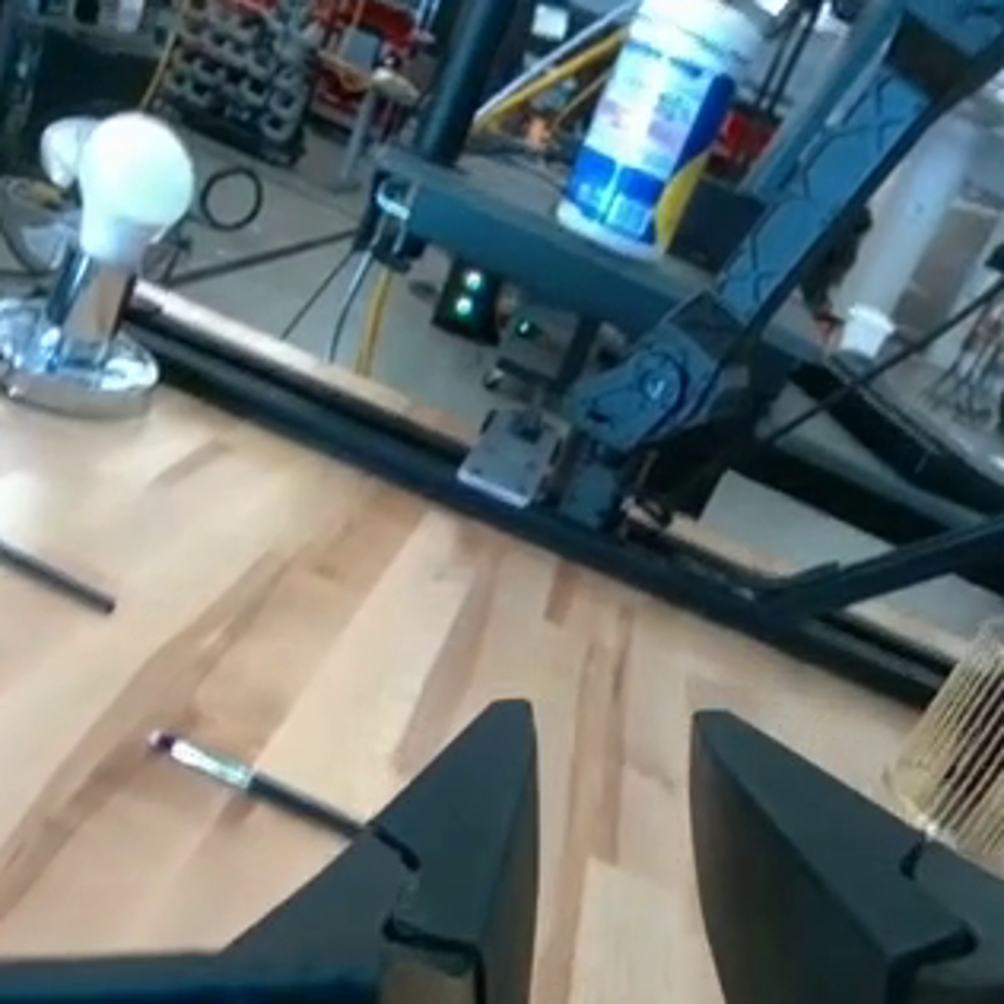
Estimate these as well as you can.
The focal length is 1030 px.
The real-world width of the white bulb @ x=131, y=160 is close to 5.6 centimetres.
